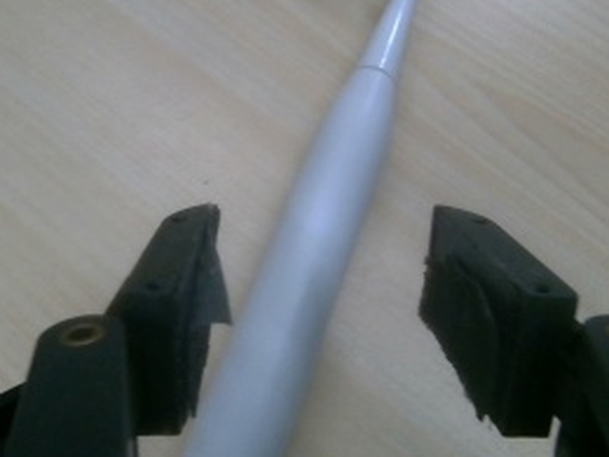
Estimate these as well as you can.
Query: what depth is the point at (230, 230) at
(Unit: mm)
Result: Approximately 173 millimetres
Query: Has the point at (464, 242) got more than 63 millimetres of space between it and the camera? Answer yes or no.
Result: Yes
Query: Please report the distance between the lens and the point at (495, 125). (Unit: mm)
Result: Approximately 196 millimetres
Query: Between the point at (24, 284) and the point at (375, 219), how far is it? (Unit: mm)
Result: Approximately 119 millimetres
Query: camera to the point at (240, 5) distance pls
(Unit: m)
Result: Approximately 0.198 metres
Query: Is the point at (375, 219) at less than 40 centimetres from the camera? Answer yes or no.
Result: Yes
